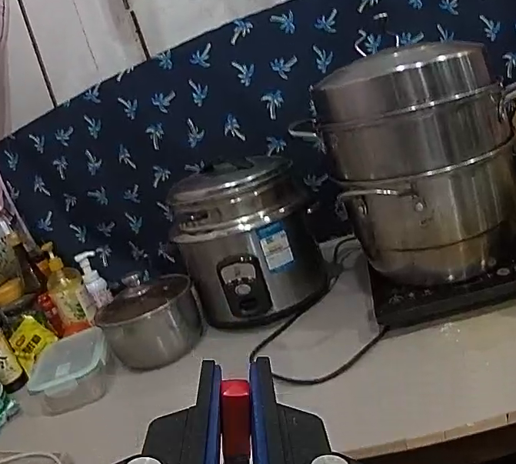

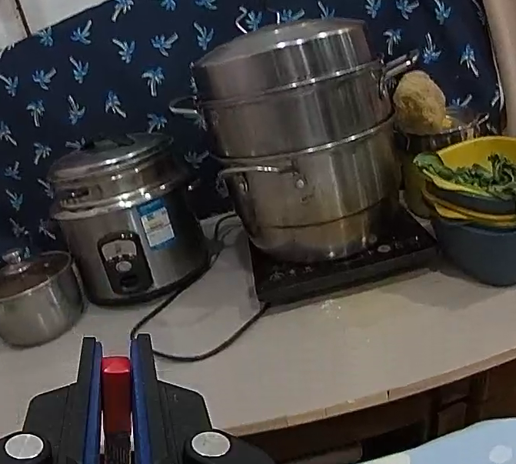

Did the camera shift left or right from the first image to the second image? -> right
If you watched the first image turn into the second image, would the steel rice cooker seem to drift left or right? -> left
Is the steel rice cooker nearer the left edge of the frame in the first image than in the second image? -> no
